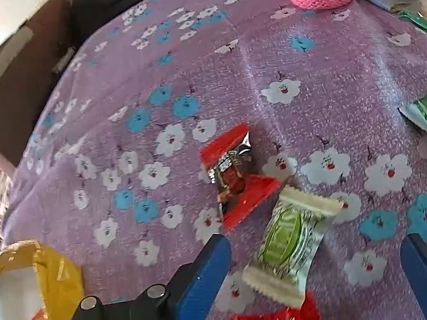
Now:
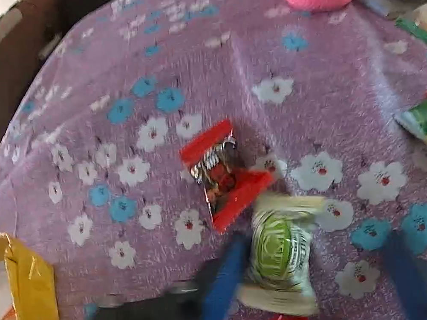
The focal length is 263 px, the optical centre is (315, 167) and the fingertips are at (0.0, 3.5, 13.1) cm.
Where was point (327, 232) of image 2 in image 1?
[336, 224]
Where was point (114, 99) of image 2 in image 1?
[132, 109]
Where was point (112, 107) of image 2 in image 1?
[131, 116]
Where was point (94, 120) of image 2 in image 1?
[114, 130]
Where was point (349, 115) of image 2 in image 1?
[355, 111]
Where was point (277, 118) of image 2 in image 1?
[286, 117]
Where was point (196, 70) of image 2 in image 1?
[208, 77]
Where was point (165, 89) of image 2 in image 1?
[180, 97]
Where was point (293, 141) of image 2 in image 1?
[302, 139]
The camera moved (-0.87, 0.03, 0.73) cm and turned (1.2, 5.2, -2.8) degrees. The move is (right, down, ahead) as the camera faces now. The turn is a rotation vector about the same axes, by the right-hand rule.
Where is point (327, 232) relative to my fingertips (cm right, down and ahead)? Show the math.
Match in image 1: (336, 224)
Lens distortion: small
Without the rotation = (336, 224) rotated by (-1.2, -5.2, 2.8) degrees = (309, 230)
Disparity in x = 309 - 327 = -18 px
Pixels from centre = 309 - 315 = -6 px
Depth = (focal length × move right - pixels from centre × move ahead) / disparity = (263 × (-0.87) - (-6) × 0.73) / (-18) = (-228.81 - (-4.38)) / (-18) = -224.43 / (-18) = 12.5 cm
Right of the camera = (x - centre x) × depth / focal length = (327 - 315) × 12.5 / 263 = 0.6 cm
Down from the camera = (y - centre y) × depth / focal length = (232 - 167) × 12.5 / 263 = 3.1 cm
From the fingertips = (right, down, depth) - fingertips = (0.6, 3.1, 12.5) - (0.0, 3.5, 13.1) = (0.6, -0.4, -0.6) cm
Between the fingers? yes
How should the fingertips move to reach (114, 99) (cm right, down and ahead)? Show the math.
Match in image 1: (132, 109)
Lens distortion: too large to triangulate
Estimated depth ≈ 14.7 cm
Right of the camera ≈ -14.7 cm
Down from the camera ≈ -5.0 cm
From the fingertips = (right, down, depth) - fingertips = (-14.7, -5.0, 14.7) - (0.0, 3.5, 13.1) = (-14.7, -8.5, 1.6) cm
Between the fingers? no
